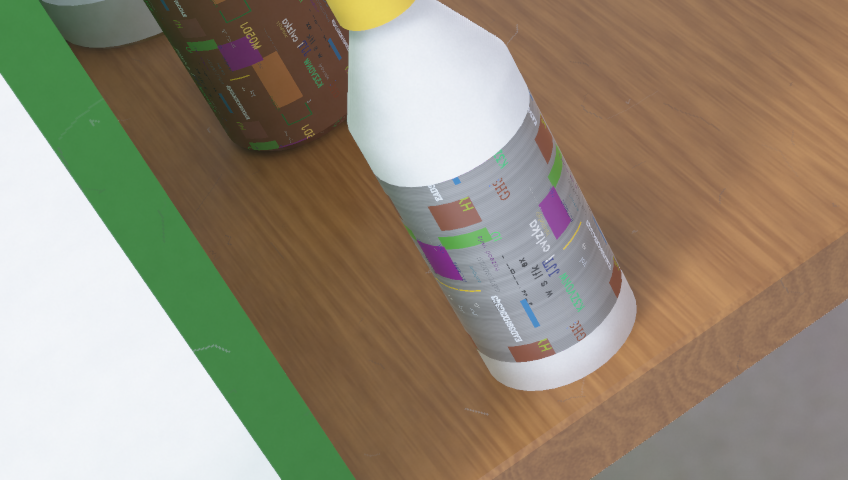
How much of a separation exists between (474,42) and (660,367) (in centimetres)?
13.8

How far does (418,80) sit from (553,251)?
8.2 centimetres

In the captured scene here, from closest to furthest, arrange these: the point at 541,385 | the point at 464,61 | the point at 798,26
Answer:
the point at 464,61 < the point at 541,385 < the point at 798,26

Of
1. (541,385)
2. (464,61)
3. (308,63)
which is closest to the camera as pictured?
(464,61)

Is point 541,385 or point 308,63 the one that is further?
point 308,63

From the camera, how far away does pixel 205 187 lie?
98.2cm

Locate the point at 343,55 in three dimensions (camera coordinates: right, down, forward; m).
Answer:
(-0.034, -0.079, 0.959)

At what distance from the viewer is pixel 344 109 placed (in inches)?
37.97

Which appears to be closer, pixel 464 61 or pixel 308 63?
pixel 464 61

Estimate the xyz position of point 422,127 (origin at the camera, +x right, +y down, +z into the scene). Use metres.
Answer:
(0.000, -0.036, 0.721)

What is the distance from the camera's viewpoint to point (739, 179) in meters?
0.831

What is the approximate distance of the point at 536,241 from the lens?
0.753 metres

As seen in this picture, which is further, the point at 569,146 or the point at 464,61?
the point at 569,146

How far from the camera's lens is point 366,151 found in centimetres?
73.9

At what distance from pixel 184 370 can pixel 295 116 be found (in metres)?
1.003

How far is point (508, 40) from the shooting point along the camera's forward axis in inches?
38.00

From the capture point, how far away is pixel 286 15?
933mm

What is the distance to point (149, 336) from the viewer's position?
199.3 cm

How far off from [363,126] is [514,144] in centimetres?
5.0

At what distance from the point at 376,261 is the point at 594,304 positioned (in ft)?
0.450

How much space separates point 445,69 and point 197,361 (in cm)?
124.4

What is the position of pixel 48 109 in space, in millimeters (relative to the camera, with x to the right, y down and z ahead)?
(-106, -37, 633)

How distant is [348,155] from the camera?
95.3cm
